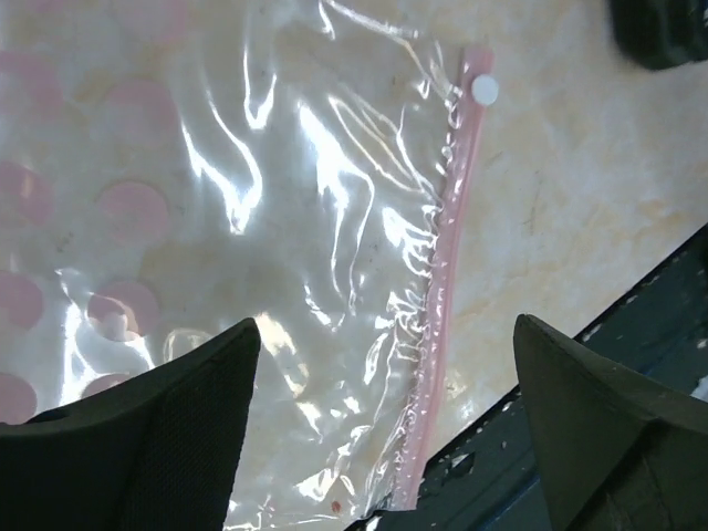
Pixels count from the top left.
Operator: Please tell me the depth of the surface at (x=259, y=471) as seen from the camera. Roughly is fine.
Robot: 24 cm
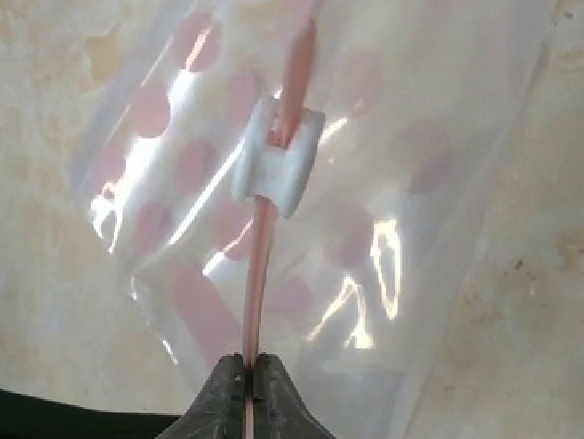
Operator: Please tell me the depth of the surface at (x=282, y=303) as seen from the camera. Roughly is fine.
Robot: 28 cm
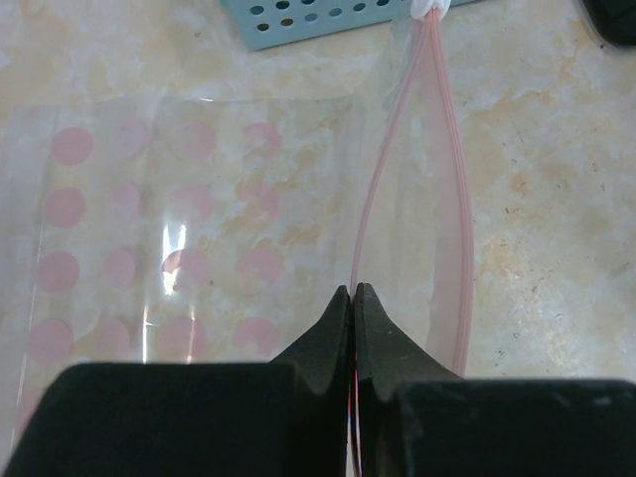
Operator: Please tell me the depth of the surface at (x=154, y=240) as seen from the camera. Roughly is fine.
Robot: 27 cm
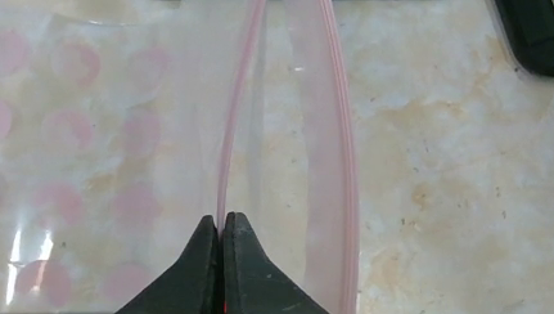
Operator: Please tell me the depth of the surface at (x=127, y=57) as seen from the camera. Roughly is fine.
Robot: 31 cm
